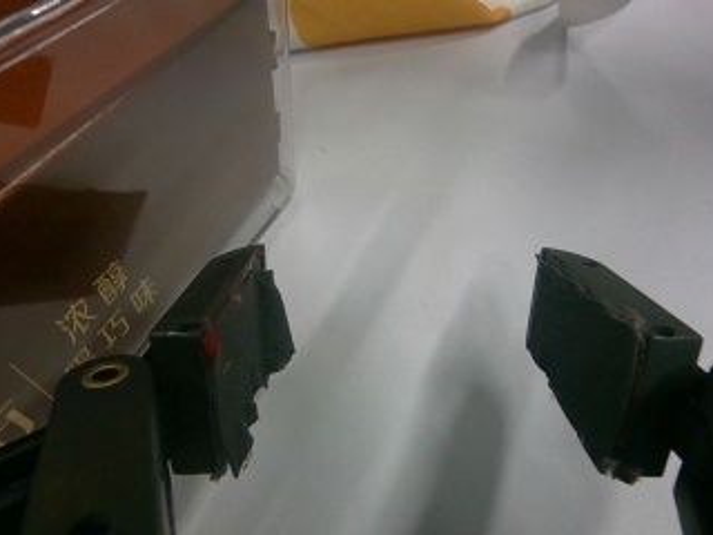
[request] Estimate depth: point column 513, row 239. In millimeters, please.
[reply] about 144 millimeters
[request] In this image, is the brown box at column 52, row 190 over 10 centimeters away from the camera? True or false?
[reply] false
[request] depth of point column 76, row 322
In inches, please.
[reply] about 3.3 inches
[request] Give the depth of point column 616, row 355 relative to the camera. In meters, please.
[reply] about 0.068 meters
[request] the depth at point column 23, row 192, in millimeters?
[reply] about 67 millimeters
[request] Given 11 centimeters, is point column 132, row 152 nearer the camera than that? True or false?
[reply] true
